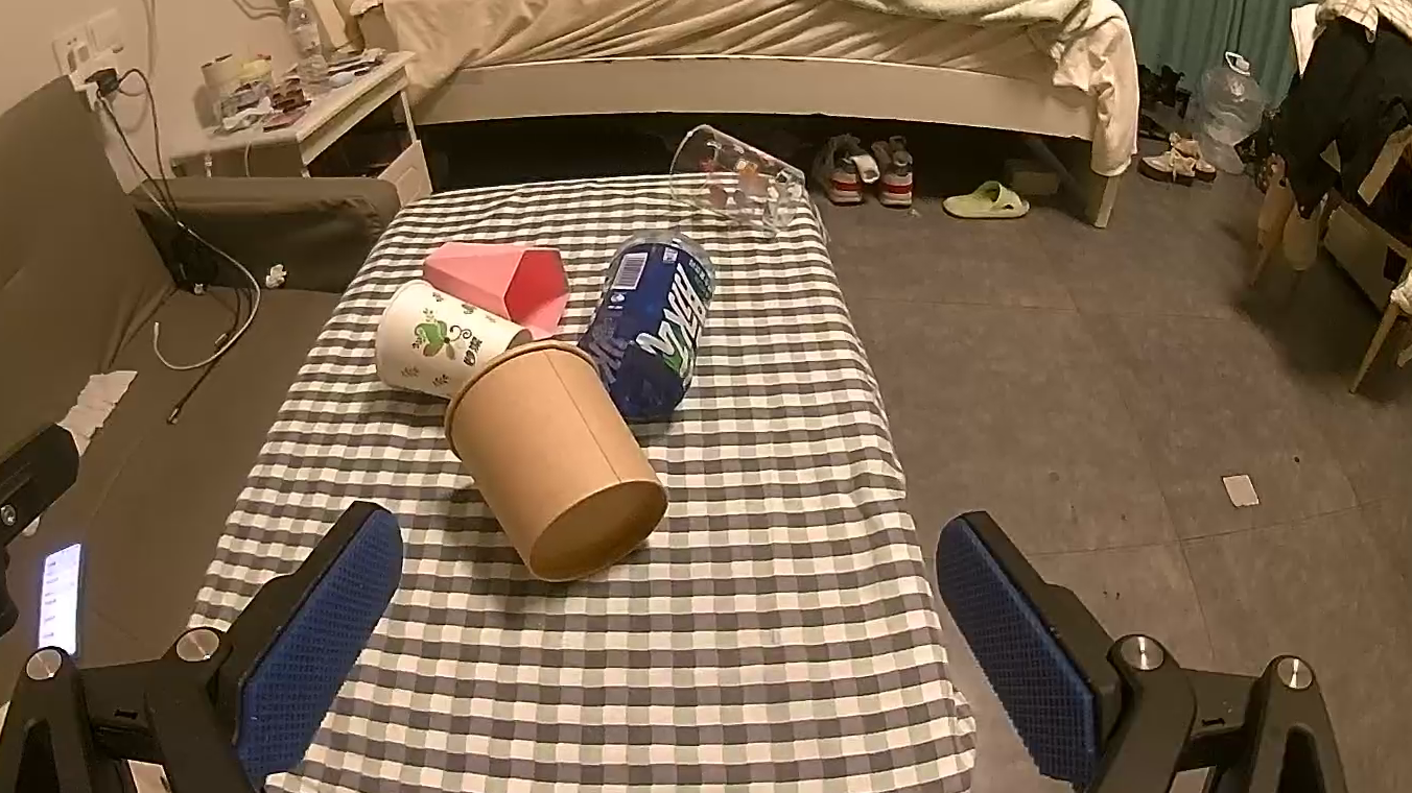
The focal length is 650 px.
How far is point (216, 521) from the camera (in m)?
0.549
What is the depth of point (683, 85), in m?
1.405
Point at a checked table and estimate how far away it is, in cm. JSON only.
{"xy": [632, 669], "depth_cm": 26.0}
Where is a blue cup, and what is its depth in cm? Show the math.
Location: (653, 327)
Edge pixels: (595, 313), (698, 339)
Size in the image = √((698 − 595)² + (339 − 313)²) = 106 px
Real size ≈ 6.0 cm
Distance from the camera = focal length × real size / size in the image = 650 × 6.0 / 106 = 36.8 cm
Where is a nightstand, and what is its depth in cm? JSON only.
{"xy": [298, 126], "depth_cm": 99.9}
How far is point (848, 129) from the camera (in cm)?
159.8
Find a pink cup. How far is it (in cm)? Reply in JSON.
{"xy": [507, 278], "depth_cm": 39.7}
